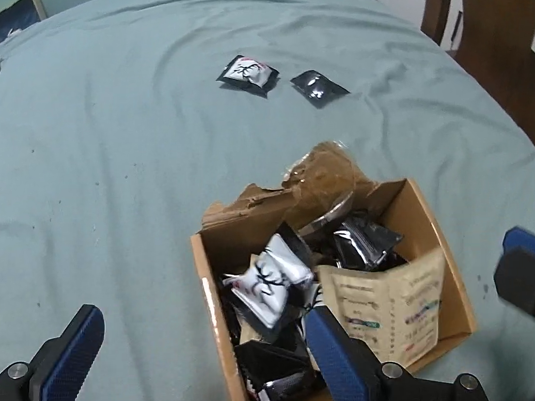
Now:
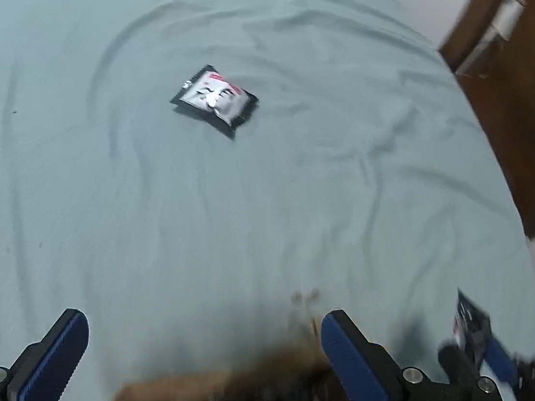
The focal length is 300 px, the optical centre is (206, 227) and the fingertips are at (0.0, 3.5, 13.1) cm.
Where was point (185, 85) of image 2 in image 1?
[225, 68]
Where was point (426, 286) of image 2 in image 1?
[449, 180]
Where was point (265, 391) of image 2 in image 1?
[326, 218]
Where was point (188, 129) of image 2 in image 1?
[233, 97]
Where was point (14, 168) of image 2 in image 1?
[99, 135]
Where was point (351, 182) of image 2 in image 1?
[362, 113]
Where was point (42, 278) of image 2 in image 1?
[128, 198]
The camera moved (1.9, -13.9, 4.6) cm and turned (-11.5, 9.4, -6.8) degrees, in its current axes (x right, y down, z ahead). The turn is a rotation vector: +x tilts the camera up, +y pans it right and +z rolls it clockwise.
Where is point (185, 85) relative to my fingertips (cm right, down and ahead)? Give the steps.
In image 1: (225, 68)
Lens distortion: too large to triangulate
Estimated depth ≈ 26.5 cm
Right of the camera ≈ -2.0 cm
Down from the camera ≈ -13.6 cm
Offset = (right, down, depth) − fingertips = (-2.0, -13.6, 26.5) − (0.0, 3.5, 13.1) = (-2.0, -17.1, 13.4) cm
Is that point where the fingertips would close? no
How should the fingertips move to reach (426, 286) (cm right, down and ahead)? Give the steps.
In image 1: (449, 180)
Lens distortion: too large to triangulate
Estimated depth ≈ 24.3 cm
Right of the camera ≈ 22.6 cm
Down from the camera ≈ 6.1 cm
Offset = (right, down, depth) − fingertips = (22.6, 6.1, 24.3) − (0.0, 3.5, 13.1) = (22.6, 2.6, 11.2) cm
Is that point where the fingertips would close? no
